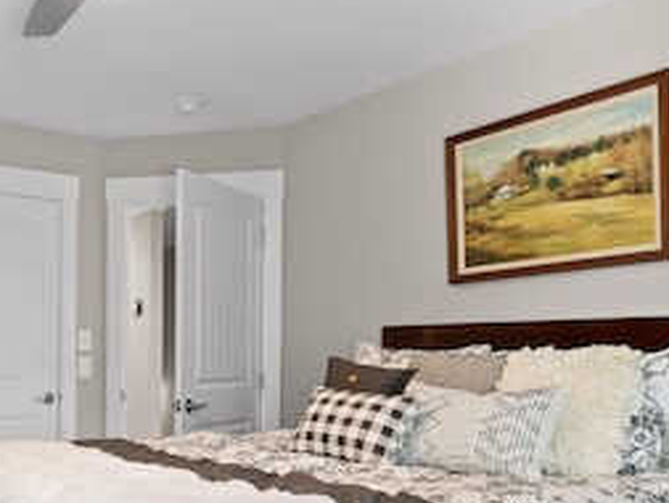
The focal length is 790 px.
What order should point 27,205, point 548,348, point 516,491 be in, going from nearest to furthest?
point 516,491 → point 548,348 → point 27,205

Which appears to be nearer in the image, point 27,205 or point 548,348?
point 548,348

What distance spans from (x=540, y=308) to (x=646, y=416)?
83 cm

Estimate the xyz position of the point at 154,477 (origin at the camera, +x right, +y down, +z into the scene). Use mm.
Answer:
(-438, 553, 1851)

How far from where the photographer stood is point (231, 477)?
1946 millimetres

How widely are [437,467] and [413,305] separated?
129 centimetres

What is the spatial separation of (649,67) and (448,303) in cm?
112

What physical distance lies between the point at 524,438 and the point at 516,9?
1632 millimetres

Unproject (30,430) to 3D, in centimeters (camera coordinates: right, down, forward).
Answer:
(-167, 98, 408)

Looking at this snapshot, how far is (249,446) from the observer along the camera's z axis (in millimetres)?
2761

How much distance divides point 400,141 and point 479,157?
478 mm

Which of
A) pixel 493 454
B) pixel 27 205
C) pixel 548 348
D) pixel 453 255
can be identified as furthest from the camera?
pixel 27 205

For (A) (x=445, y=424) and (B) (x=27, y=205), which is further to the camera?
(B) (x=27, y=205)

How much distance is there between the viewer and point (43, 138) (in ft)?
14.3

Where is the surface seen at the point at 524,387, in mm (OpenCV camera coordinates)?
(584, 448, 2673)

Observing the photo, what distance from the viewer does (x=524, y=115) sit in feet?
11.0

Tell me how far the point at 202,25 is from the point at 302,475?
1864 millimetres

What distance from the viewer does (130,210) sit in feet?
15.0

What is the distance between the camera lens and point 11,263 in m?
4.12

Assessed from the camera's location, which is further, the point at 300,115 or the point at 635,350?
the point at 300,115

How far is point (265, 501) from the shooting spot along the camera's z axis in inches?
60.8

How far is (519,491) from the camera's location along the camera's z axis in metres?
2.00

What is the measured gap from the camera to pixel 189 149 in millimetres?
4523
